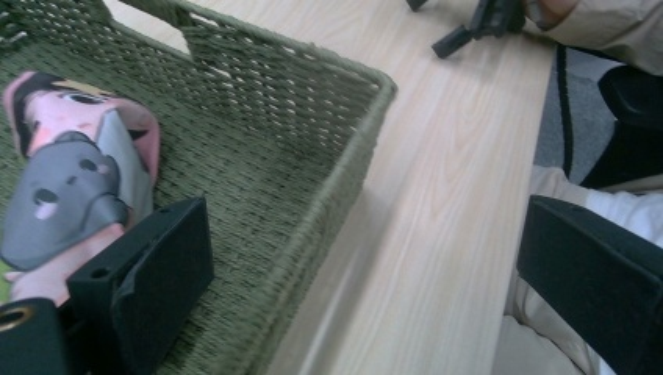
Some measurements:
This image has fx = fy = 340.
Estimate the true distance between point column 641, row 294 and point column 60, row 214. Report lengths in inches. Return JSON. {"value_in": 9}
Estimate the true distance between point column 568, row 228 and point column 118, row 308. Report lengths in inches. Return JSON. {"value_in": 4}
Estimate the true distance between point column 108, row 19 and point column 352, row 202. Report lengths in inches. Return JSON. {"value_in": 10}
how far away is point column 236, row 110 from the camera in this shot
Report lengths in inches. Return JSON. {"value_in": 11}
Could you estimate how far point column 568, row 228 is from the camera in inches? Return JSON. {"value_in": 3}
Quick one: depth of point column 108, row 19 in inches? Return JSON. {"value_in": 11}
